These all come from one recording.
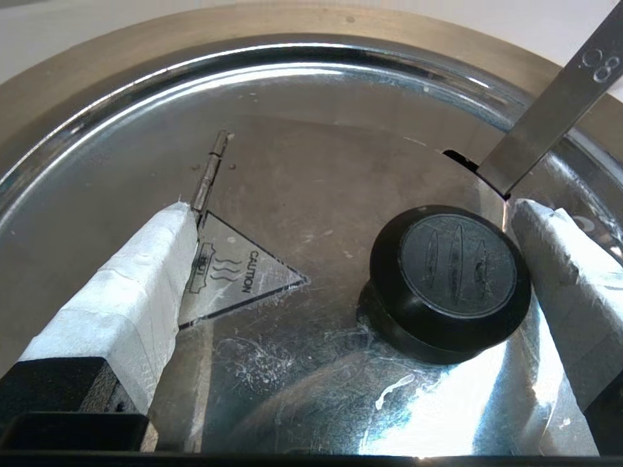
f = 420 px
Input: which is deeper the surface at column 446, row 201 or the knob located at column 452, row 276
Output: the surface at column 446, row 201
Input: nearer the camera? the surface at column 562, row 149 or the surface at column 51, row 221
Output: the surface at column 51, row 221
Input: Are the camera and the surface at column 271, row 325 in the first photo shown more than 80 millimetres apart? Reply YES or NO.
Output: YES
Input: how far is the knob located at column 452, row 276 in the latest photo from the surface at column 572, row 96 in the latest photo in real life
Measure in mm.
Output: 82 millimetres
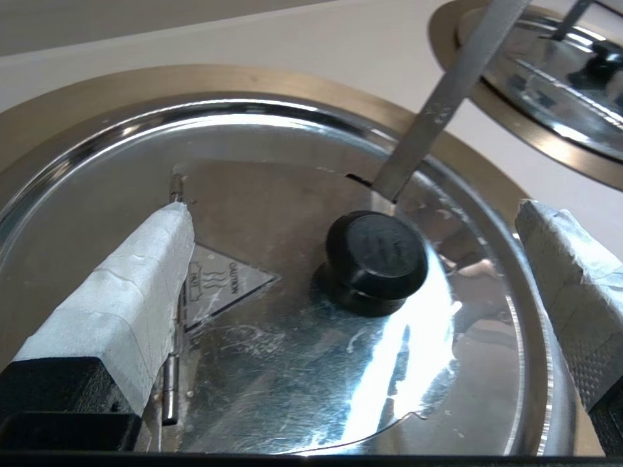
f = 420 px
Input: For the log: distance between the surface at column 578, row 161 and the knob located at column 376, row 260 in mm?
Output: 240 millimetres
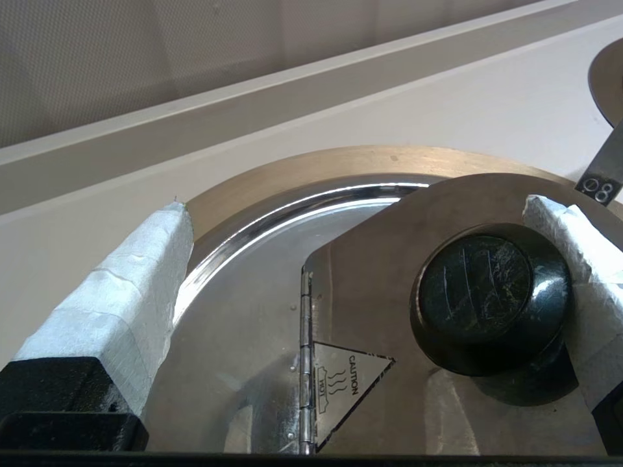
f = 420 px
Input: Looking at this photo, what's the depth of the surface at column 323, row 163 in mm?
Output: 228 millimetres
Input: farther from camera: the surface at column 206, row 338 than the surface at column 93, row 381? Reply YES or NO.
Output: YES
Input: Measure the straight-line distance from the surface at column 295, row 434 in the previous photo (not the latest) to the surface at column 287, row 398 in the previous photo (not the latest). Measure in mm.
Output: 13 millimetres
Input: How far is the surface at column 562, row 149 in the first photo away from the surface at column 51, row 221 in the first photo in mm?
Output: 202 millimetres
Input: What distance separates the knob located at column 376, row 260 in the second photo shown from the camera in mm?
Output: 174 millimetres
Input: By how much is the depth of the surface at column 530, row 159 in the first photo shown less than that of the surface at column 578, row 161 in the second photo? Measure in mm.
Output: 161 millimetres
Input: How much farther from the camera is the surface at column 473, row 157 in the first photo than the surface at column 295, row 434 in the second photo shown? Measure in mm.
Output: 27 millimetres
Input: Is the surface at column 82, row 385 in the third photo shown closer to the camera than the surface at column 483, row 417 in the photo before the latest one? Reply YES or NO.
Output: YES
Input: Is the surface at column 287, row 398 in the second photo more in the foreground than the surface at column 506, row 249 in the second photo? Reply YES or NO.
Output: YES
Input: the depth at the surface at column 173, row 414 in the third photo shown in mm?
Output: 151 millimetres
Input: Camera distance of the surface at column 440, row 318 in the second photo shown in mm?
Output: 191 millimetres
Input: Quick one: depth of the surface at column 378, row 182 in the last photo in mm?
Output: 219 millimetres
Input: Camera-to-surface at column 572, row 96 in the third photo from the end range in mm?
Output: 142 millimetres
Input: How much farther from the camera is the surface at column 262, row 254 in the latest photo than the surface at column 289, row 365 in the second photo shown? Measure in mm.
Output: 36 millimetres
